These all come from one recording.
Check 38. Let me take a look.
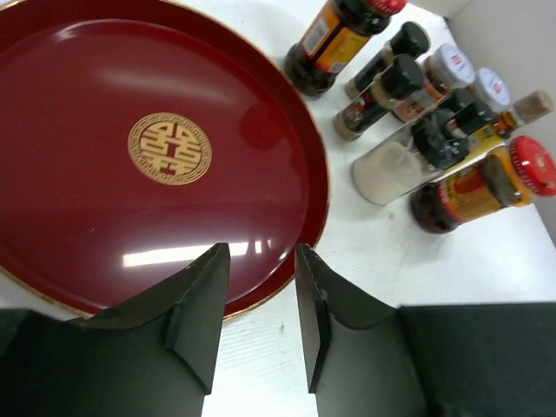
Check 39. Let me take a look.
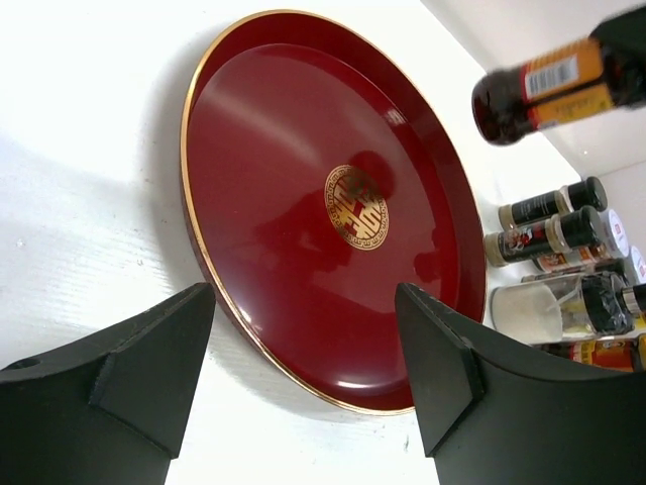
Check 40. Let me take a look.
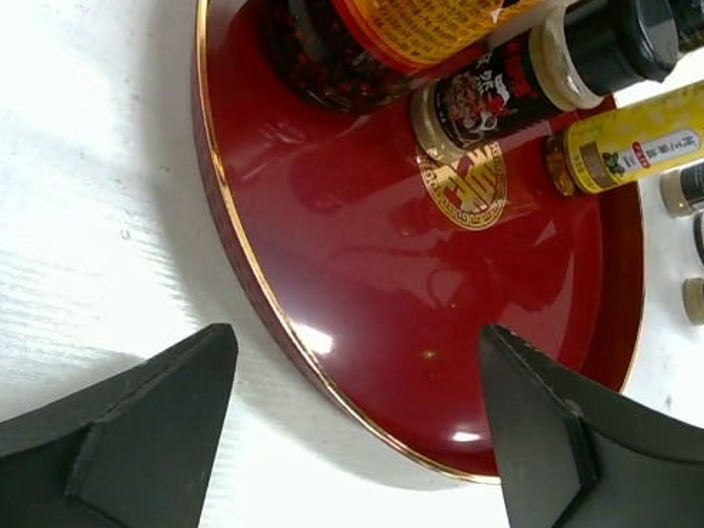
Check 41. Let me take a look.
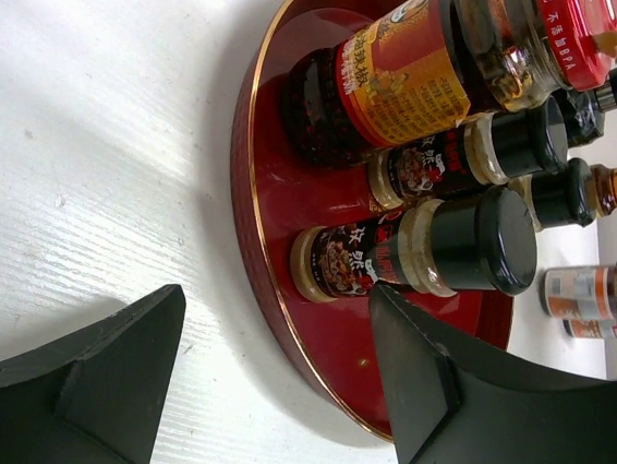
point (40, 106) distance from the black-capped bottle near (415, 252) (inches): 6
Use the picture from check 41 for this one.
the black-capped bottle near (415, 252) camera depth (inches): 7
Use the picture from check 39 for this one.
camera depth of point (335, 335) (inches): 10
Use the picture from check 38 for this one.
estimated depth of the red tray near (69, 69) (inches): 11
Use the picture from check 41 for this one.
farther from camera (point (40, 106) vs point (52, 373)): point (40, 106)
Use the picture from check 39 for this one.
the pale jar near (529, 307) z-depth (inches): 15
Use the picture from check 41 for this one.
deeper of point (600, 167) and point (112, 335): point (600, 167)
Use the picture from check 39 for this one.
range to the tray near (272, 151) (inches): 11
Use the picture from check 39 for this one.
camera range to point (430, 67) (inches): 19
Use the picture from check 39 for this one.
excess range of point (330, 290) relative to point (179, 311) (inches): 6
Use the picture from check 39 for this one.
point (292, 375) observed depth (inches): 8
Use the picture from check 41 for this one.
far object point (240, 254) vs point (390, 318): point (240, 254)
